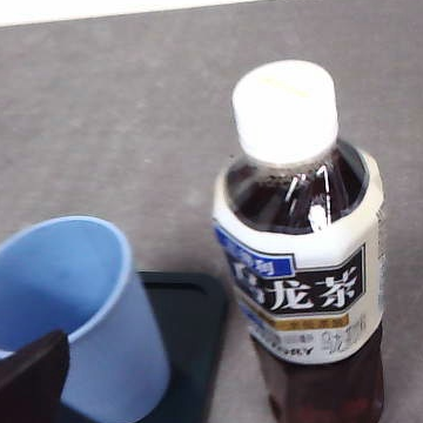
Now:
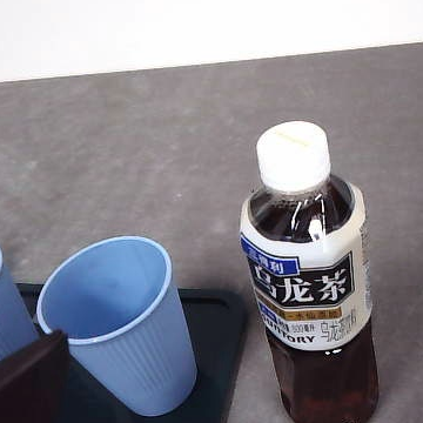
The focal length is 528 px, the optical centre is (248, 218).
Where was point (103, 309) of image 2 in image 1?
[53, 304]
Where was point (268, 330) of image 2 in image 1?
[253, 336]
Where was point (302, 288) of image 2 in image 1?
[298, 292]
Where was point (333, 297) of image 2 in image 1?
[339, 303]
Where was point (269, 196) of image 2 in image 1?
[253, 170]
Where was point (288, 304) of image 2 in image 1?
[280, 312]
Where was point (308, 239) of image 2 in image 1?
[307, 229]
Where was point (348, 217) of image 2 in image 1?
[361, 198]
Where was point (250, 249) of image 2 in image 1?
[228, 242]
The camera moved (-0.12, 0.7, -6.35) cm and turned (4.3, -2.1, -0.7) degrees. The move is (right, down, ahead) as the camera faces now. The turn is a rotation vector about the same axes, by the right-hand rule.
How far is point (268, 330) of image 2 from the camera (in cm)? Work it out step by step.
In image 1: (253, 336)
Lens distortion: small
Without the rotation = (253, 336) rotated by (-4.3, 2.1, 0.7) degrees = (271, 379)
Disparity in y = 379 - 330 = 49 px
Pixels from centre = 379 - 218 = 161 px
Depth = (focal length * move down - pixels from centre * move ahead) / disparity = (528 * 0.7 - 161 * (-6.35)) / 49 = (369.6 - (-1022.35)) / 49 = 1391.95 / 49 = 28.4 cm
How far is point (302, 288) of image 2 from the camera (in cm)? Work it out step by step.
In image 1: (298, 292)
Lens distortion: small
Without the rotation = (298, 292) rotated by (-4.3, 2.1, 0.7) degrees = (317, 334)
Disparity in y = 334 - 288 = 46 px
Pixels from centre = 334 - 218 = 116 px
Depth = (focal length * move down - pixels from centre * move ahead) / disparity = (528 * 0.7 - 116 * (-6.35)) / 46 = (369.6 - (-736.6)) / 46 = 1106.2 / 46 = 24.0 cm
